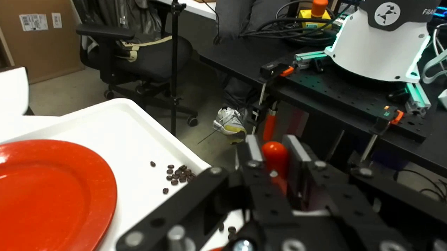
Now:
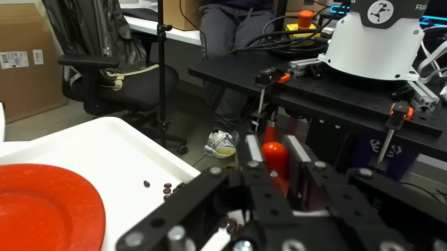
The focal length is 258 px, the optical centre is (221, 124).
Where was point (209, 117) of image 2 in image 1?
[220, 92]
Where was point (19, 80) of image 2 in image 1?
[39, 43]
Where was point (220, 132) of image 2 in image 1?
[228, 108]
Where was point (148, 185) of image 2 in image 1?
[154, 165]
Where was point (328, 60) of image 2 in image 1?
[333, 55]
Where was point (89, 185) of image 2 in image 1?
[104, 163]
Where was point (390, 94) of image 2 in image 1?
[387, 95]
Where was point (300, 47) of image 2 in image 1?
[310, 36]
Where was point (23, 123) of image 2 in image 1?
[42, 85]
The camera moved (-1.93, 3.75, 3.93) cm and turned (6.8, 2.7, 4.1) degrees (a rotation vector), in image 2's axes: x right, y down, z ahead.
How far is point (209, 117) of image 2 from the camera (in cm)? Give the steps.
Same point in image 1: (220, 92)
Lens distortion: small
With the camera's turn undone = (220, 92) rotated by (-6.8, -2.7, -4.1) degrees = (207, 123)
Disparity in y = 123 - 117 = 6 px, too small to triangulate
Depth by eye: about 213.0 cm
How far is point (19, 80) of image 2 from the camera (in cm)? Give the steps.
Same point in image 1: (39, 43)
Lens distortion: small
With the camera's turn undone = (39, 43) rotated by (-6.8, -2.7, -4.1) degrees = (21, 87)
Disparity in y = 87 - 80 = 7 px, too small to triangulate
Depth by eye: about 163.0 cm
